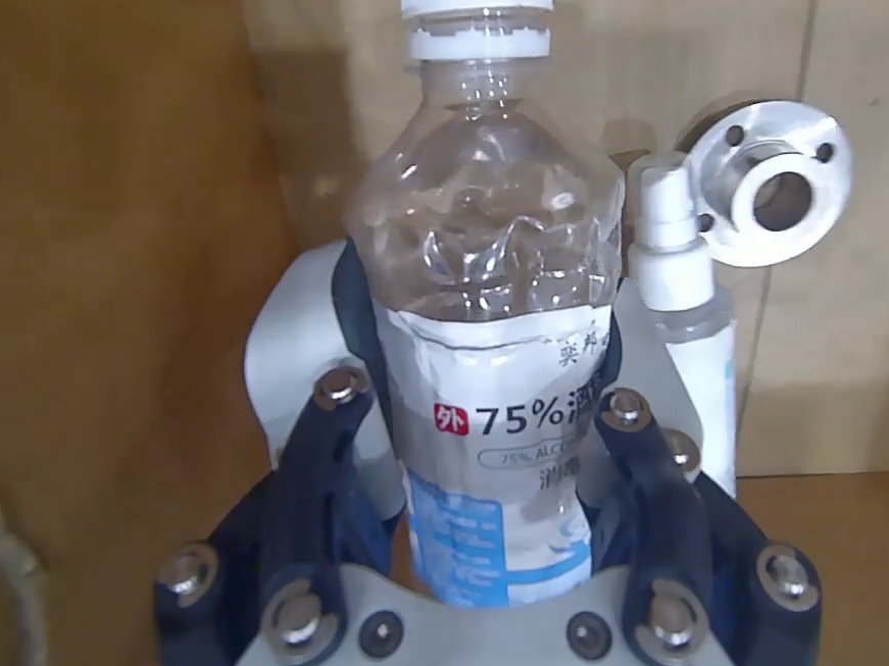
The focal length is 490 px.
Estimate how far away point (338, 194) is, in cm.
17.1
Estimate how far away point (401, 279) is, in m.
0.09
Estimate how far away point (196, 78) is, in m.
0.12
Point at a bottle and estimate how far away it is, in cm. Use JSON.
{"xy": [482, 227], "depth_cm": 8.9}
